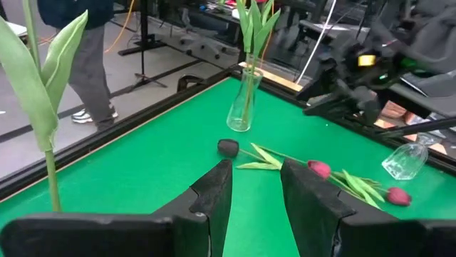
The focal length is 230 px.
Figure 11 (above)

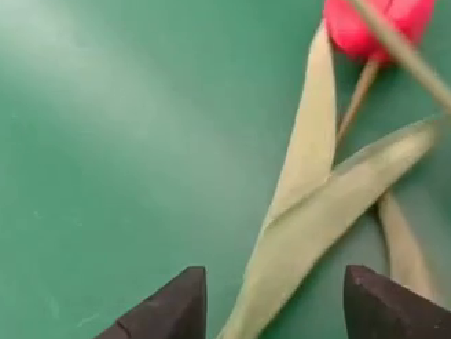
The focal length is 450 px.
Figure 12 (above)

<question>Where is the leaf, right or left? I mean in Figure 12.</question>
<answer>Right.</answer>
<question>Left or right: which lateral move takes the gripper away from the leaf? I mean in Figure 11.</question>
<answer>Right.</answer>
